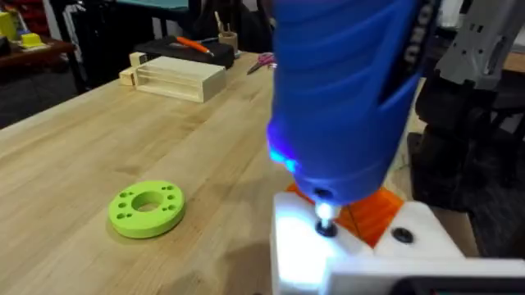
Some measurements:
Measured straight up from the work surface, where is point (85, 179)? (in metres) Its height is 0.000m.
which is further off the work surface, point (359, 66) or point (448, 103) Point (359, 66) is higher.
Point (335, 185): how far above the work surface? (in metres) Its height is 0.219m.
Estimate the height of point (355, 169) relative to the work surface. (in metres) It's 0.227m up.
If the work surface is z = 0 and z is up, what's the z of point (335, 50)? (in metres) Its height is 0.262m.
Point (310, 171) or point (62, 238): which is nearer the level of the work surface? It's point (62, 238).
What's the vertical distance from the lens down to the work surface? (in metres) The camera is at 0.281m.
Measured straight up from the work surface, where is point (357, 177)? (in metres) It's 0.223m up.
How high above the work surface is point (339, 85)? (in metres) It's 0.254m up.
